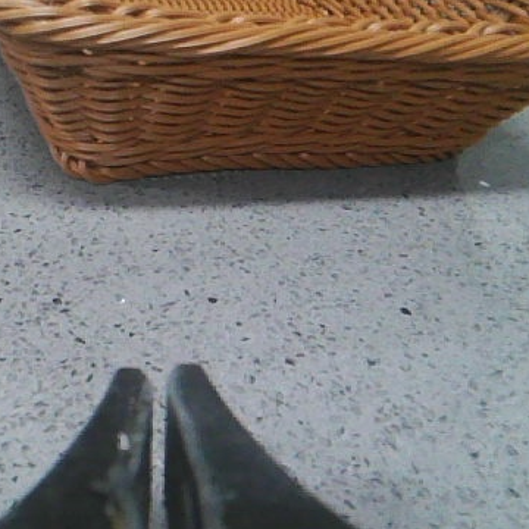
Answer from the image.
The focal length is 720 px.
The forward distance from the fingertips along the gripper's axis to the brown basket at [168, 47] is 11 centimetres.
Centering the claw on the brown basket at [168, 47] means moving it 0 centimetres to the right and 5 centimetres up.
